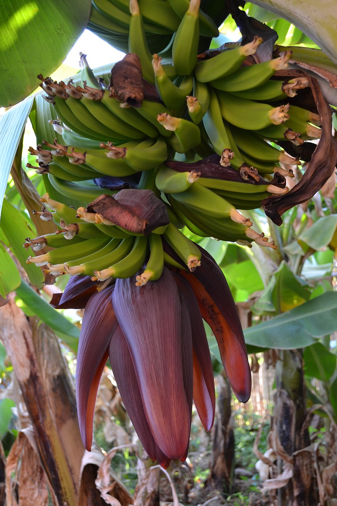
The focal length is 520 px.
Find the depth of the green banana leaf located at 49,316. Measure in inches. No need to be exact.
61

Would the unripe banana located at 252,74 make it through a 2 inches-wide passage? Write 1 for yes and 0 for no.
1

